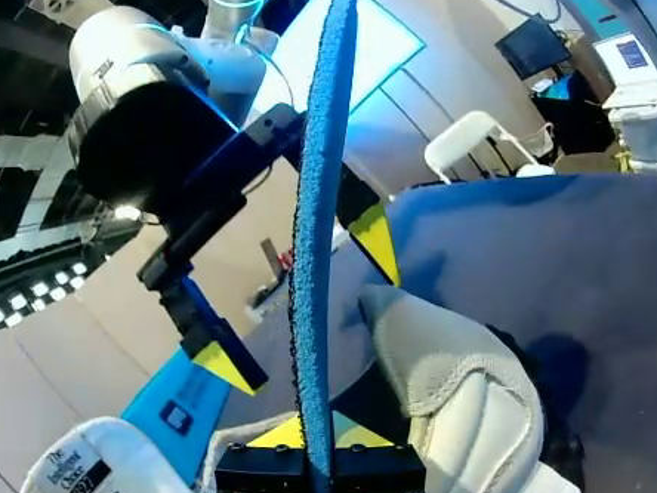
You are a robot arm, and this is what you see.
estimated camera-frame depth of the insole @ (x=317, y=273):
6.7 cm
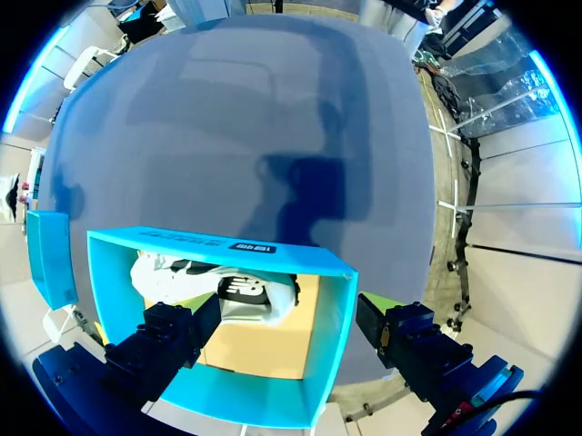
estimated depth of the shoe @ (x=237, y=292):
26.5 cm
